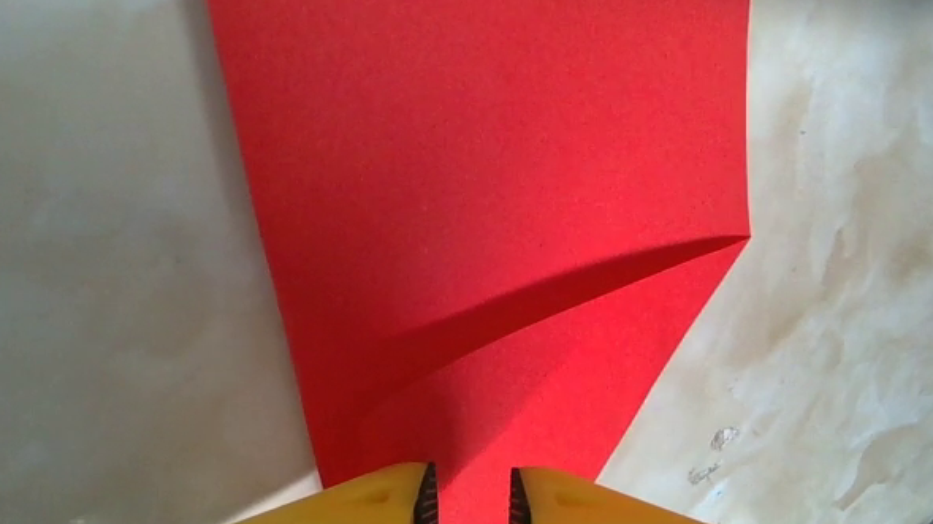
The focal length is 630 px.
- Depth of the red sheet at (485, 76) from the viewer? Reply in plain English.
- Looks like 9.5 cm.
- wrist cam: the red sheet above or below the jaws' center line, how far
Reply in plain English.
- Jog 5.7 cm up.
